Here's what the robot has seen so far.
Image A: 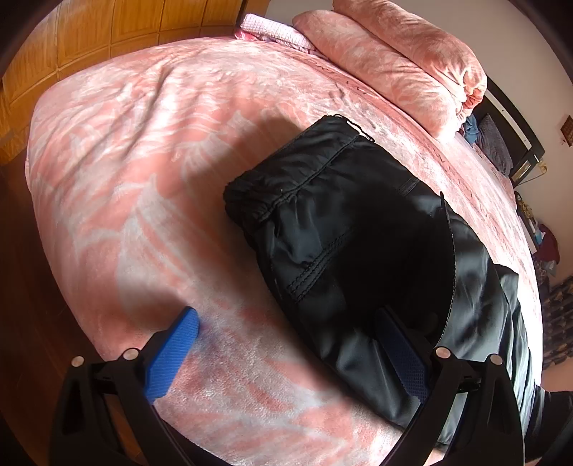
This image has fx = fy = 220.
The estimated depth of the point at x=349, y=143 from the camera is 16.7 centimeters.
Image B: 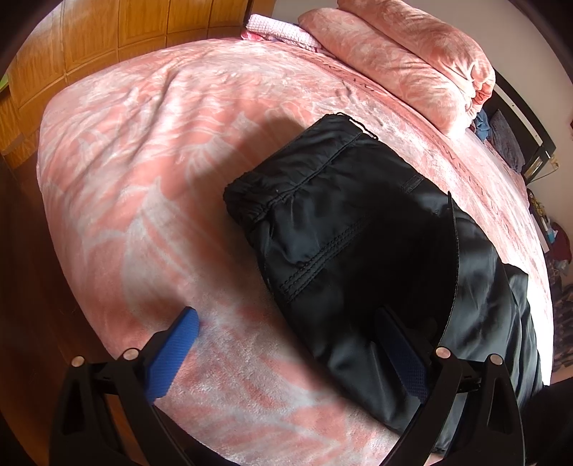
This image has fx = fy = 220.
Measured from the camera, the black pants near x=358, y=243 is 12.6 centimeters away.
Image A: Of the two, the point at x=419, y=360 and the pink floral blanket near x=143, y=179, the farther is the pink floral blanket near x=143, y=179.
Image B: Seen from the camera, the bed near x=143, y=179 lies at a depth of 14.6 centimeters.
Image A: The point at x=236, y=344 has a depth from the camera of 10.8 centimeters.
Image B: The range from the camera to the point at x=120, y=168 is 14.5 centimeters.
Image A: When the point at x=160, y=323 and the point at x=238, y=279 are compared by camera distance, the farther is the point at x=238, y=279.
